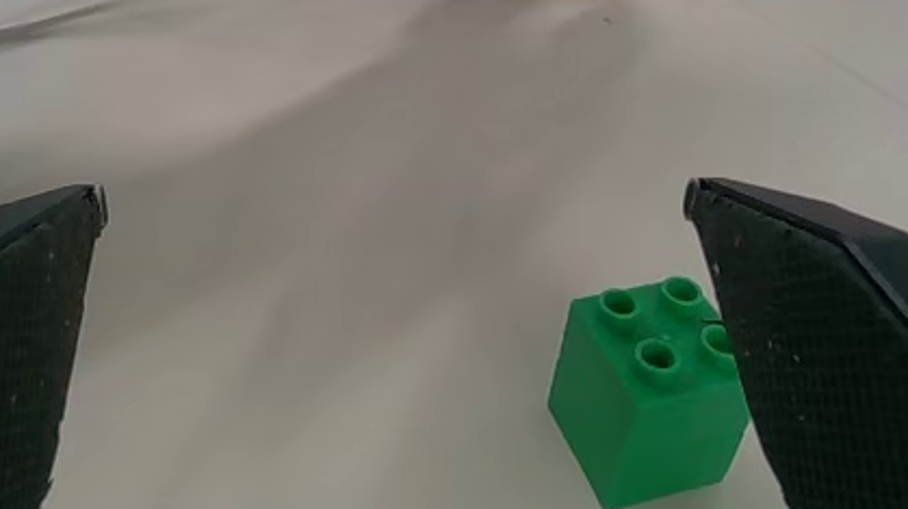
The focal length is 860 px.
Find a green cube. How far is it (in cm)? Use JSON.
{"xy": [655, 393], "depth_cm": 17.4}
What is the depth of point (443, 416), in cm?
21.3
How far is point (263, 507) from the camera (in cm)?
19.2
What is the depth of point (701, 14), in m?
0.41
